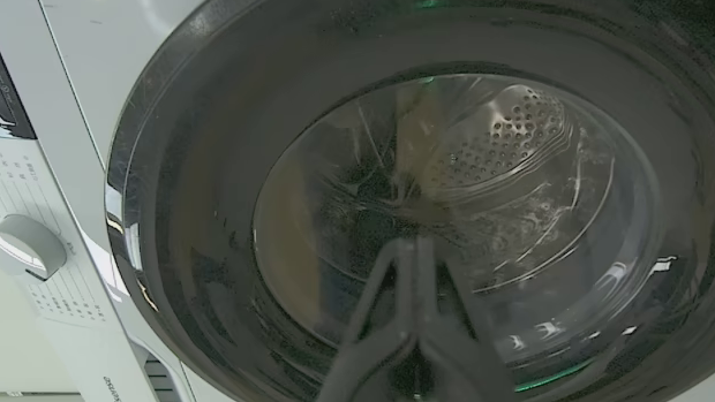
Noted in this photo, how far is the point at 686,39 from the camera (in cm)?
29.6

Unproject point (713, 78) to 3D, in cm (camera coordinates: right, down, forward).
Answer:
(20.2, -7.0, 30.8)

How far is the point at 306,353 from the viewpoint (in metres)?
0.489

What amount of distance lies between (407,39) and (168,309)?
0.854ft

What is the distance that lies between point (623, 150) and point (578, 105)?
0.193ft

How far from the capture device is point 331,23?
1.015ft

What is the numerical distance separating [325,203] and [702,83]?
268mm

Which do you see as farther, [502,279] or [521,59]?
[502,279]

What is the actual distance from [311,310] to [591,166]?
0.254 meters

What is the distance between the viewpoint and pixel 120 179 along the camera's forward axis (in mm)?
374

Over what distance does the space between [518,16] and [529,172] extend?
0.539 ft

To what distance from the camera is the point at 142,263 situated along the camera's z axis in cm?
40.1

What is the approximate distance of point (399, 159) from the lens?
43.0 cm

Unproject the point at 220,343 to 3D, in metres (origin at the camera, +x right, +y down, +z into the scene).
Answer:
(-0.109, 0.114, 0.460)

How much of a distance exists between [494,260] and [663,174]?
170 millimetres

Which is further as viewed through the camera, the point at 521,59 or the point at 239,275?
the point at 239,275

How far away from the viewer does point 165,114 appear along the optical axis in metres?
0.349

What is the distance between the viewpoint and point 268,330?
473 mm

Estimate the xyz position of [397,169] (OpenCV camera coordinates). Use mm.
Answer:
(30, -24, 436)

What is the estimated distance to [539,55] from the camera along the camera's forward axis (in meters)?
0.313
